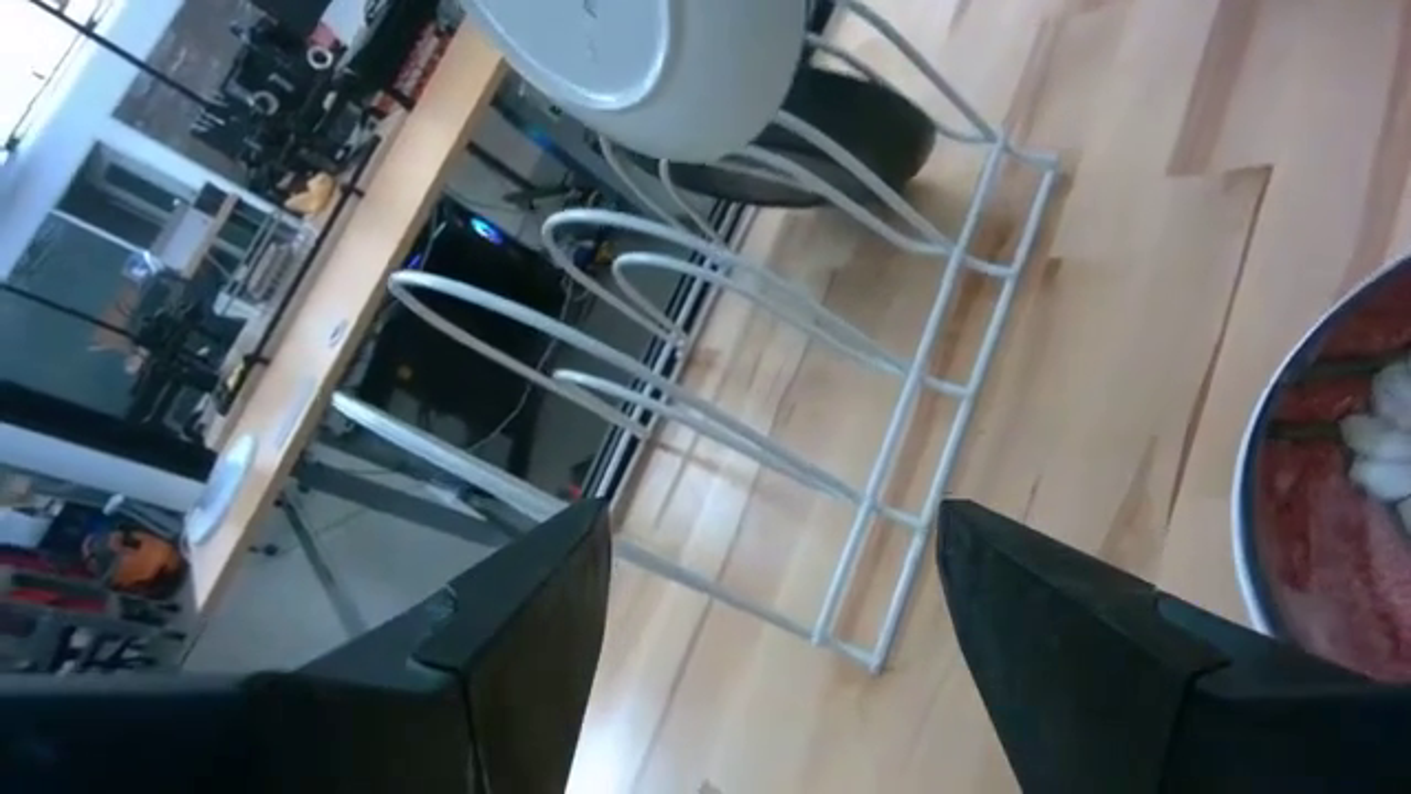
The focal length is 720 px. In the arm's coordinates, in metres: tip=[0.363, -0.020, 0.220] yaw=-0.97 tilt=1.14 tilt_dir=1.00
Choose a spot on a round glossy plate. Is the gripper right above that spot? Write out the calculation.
Round glossy plate: pixel (1319, 528)
Going straight down, the gripper lands at: (1157, 756)
Offset right in the image ≈ 0.074 m
Offset up in the image ≈ 0.055 m
Image right, in the arm's axes = (cos(yaw), sin(yaw)) = (cos(-0.97), sin(-0.97)) = (0.565, -0.825)
Image up, in the arm's axes = (-sin(yaw), cos(yaw)) = (0.825, 0.565)
Move = offset right × image right + offset up × image up = 0.074 × (0.565, -0.825) + 0.055 × (0.825, 0.565) = (0.087, -0.030) m
Goal = tip + move = (0.363, -0.020) + (0.087, -0.030) = (0.450, -0.050) m
Length of the move = √(0.087² + (-0.030)²) = 0.092 m
Lined up (within 0.02 m)? 0.092 ≥ 0.02, so no
